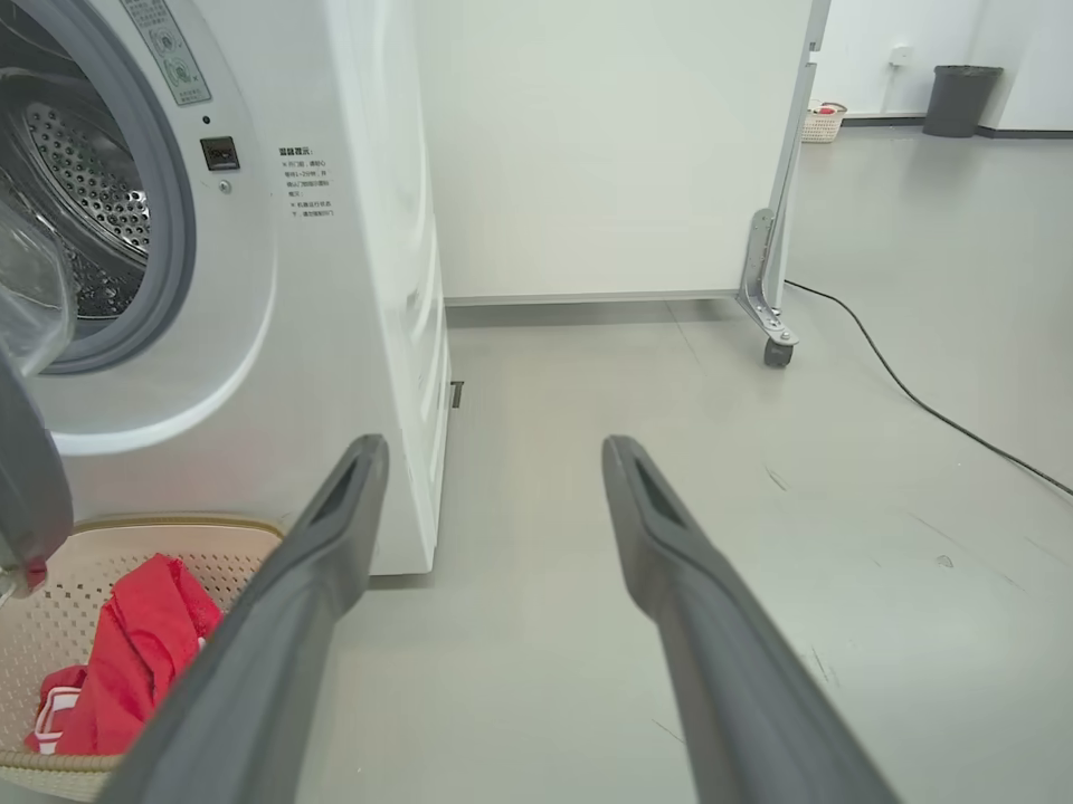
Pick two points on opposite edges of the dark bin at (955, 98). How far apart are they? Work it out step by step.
True size ≈ 22.5 cm
Edges: (931, 94), (986, 105)
Size in the image = √((986 − 931)² + (105 − 94)²) = 56 px
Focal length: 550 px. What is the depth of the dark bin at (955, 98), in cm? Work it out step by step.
Depth = focal length × true size / size in the image = 550 × 22.5 / 56 = 221.0 cm
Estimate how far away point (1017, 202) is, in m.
1.547
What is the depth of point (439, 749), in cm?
46.0
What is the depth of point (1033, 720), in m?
0.438
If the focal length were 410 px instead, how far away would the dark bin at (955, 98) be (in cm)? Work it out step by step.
Depth = focal length × true size / size in the image = 410 × 22.5 / 56 = 164.7 cm
